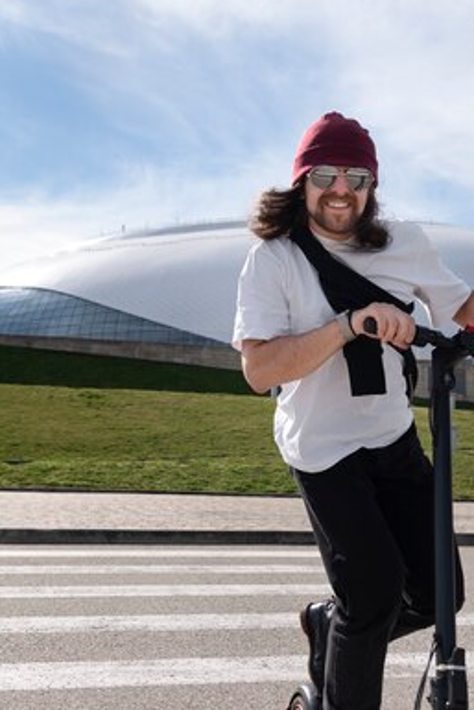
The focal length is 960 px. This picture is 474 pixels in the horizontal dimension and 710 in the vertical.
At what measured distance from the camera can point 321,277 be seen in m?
2.78

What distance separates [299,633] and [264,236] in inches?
127

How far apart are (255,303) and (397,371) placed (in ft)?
1.61

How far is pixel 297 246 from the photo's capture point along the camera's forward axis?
2.86 m

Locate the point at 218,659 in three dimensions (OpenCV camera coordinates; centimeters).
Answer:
(-9, 153, 482)

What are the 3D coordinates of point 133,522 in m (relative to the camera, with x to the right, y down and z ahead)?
(-1.09, 1.77, 10.14)

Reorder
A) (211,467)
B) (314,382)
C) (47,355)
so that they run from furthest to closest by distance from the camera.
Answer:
(47,355), (211,467), (314,382)

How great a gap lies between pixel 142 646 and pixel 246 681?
0.84m

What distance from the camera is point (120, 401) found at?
83.1 feet

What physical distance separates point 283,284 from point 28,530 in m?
7.23

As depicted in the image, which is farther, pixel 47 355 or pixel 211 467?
pixel 47 355

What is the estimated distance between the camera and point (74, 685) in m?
4.35

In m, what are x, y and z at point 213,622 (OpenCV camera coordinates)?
(-0.14, 1.58, 5.67)

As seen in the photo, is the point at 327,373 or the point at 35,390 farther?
the point at 35,390

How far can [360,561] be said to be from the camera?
2.64 metres

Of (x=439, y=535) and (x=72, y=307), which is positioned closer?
(x=439, y=535)

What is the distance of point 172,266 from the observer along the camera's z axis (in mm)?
69325

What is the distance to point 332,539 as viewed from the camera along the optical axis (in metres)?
2.70

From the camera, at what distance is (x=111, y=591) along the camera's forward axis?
6667 millimetres

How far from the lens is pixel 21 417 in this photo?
21.8 m

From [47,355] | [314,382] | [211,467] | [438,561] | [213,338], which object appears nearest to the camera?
[438,561]

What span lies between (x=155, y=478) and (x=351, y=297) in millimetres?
12111

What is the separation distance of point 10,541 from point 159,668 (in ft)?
16.6
